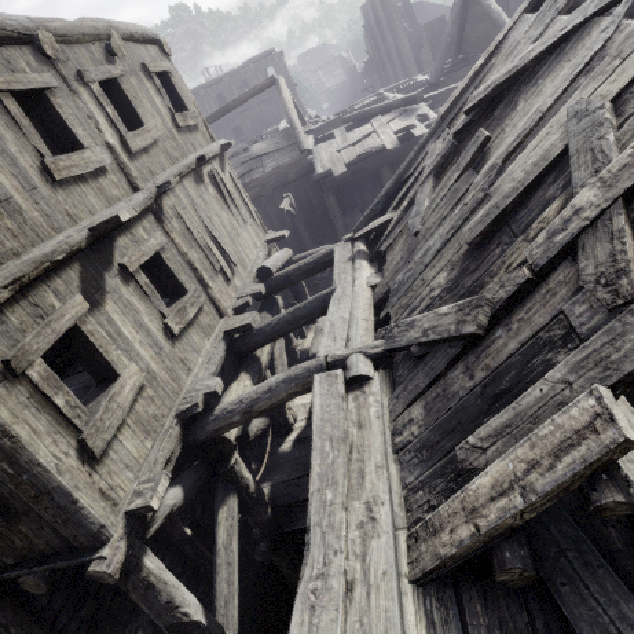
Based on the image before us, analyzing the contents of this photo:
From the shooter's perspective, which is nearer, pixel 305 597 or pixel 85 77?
pixel 305 597

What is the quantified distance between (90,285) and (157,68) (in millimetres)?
6192

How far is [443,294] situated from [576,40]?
3303mm

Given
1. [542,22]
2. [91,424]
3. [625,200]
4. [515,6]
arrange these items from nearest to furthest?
1. [625,200]
2. [91,424]
3. [542,22]
4. [515,6]

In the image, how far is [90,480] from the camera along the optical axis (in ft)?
15.9

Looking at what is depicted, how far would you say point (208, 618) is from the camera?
565 cm

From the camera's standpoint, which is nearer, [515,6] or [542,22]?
[542,22]

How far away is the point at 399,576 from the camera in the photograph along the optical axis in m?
3.34

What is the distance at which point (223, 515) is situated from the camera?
6.77 m

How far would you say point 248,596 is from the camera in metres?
9.50

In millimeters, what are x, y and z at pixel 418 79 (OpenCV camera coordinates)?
(5436, -12733, 22951)

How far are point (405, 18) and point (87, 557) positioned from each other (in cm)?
3648

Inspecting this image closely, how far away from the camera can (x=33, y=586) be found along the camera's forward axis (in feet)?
16.5

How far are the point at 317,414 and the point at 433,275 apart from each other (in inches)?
86.5

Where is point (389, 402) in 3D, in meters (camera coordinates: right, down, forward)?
(0.80, 0.93, 4.89)

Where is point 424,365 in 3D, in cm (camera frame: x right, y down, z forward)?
(109, 48, 450)

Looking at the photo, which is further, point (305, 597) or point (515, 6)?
point (515, 6)

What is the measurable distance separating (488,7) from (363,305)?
17643mm

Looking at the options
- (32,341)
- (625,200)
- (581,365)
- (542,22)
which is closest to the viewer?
(581,365)

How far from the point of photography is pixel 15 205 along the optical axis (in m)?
5.16

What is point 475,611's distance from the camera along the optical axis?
298 cm

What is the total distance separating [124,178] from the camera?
7309 millimetres

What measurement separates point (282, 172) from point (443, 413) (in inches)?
639
